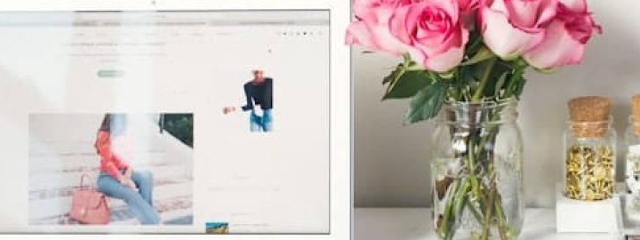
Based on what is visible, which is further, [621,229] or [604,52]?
[604,52]

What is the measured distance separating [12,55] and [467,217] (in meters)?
0.43

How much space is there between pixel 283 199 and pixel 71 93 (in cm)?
21

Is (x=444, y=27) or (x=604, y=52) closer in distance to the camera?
(x=444, y=27)

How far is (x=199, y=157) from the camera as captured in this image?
3.33ft

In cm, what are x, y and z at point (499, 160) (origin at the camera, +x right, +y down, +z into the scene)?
(16, 4, 102)

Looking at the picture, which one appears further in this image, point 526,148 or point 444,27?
point 526,148

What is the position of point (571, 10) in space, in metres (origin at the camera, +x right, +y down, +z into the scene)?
(0.22, -0.10, 0.96)

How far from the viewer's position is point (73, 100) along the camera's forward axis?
1.03m

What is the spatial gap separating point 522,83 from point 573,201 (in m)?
0.13

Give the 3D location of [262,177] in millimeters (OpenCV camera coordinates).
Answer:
(-50, 51, 1007)

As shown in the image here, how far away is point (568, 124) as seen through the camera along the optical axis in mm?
1091

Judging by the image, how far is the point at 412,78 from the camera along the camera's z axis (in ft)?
3.37

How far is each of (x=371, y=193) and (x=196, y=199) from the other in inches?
9.7

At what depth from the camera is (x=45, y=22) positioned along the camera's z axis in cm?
104

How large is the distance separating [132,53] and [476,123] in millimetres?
313

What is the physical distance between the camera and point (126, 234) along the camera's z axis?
1.02m

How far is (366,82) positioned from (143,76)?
0.82ft

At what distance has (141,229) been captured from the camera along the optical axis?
1.02 meters

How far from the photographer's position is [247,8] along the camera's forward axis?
1.00 meters

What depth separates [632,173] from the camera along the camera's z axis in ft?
3.47
